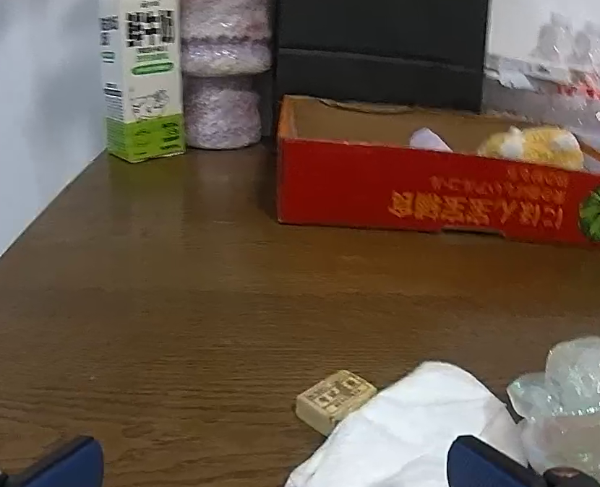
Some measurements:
**Question:** Judging from the image, how far is the red cardboard box near (452, 186) from the yellow plush toy near (533, 147) (m)? Tell me briefly.
**Answer:** It's about 0.104 meters.

**Question:** The point at (55, 243) or the milk carton near (141, 64), which one's closer? Tell me briefly.
**Answer:** Going with the point at (55, 243).

**Question:** Estimate the camera's range to the white cloth near (395, 468). Answer in m. Tell me briefly.
**Answer:** 0.188 meters from the camera.

**Question:** What depth would a depth sensor at the camera report for the red cardboard box near (452, 186) (m)? Tell me briefly.
**Answer:** It's about 0.419 meters away.

**Question:** Give the 3D distance separating the milk carton near (141, 64) and the black paper bag near (381, 6). Answer in m. Tell me briefly.
**Answer:** Looks like 0.285 meters.

**Question:** i need the depth for the point at (322, 80)
Answer in m. Tell me briefly.
**Answer:** It's about 0.628 meters away.

**Question:** What is the Euclidean distance between the small tan block near (335, 396) and the white cloth near (395, 468) (m)? Tell me briefly.
**Answer:** Close to 0.049 meters.

